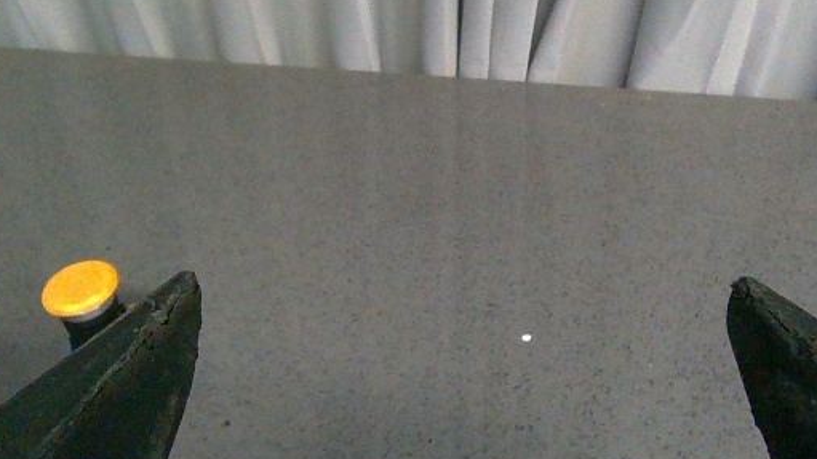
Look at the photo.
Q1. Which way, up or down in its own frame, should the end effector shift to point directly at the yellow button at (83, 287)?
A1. down

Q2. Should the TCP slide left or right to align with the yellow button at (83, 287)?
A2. left

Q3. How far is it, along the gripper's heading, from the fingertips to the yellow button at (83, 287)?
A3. about 170 mm

